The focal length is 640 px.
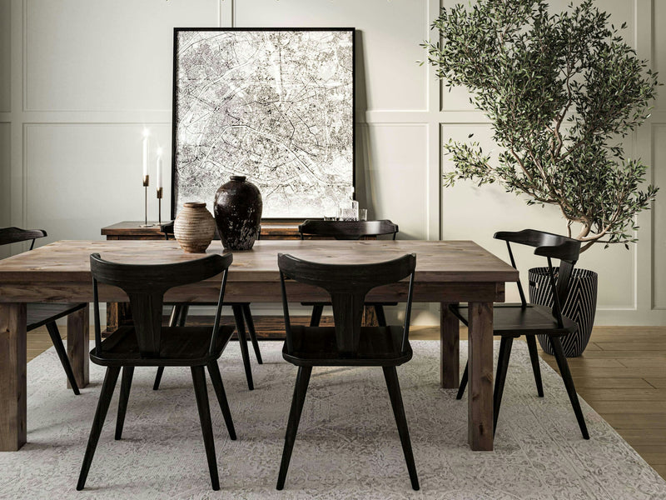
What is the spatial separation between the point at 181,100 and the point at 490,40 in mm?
2138

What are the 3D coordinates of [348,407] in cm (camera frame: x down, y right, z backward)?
(72, 7, -296)

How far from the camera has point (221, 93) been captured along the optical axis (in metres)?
4.53

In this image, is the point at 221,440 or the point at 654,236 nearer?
the point at 221,440

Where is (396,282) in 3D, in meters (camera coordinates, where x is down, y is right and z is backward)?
(0.12, 0.24, -2.39)

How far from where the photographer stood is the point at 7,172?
4637mm

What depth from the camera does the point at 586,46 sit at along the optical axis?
4.02 metres

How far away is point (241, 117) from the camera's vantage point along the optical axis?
454cm

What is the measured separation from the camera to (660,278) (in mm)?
4672

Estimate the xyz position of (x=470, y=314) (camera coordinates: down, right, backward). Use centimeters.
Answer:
(25, 53, -249)

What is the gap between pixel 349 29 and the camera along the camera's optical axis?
4516 millimetres

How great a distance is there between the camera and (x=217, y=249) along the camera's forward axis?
2992 millimetres

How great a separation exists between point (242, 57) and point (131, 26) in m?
0.84

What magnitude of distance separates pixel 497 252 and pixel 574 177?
89cm

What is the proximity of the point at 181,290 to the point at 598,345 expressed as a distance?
288 centimetres

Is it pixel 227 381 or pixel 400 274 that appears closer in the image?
pixel 400 274

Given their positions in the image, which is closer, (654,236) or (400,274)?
(400,274)

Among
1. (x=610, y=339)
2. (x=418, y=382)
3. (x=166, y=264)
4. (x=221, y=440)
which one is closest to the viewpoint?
(x=166, y=264)

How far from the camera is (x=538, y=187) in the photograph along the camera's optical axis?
418 centimetres

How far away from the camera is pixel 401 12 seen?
179 inches

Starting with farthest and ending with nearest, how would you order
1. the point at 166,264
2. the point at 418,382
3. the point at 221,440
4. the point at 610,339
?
the point at 610,339 → the point at 418,382 → the point at 221,440 → the point at 166,264

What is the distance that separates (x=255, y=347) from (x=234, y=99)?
74.5 inches

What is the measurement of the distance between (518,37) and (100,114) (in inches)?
115
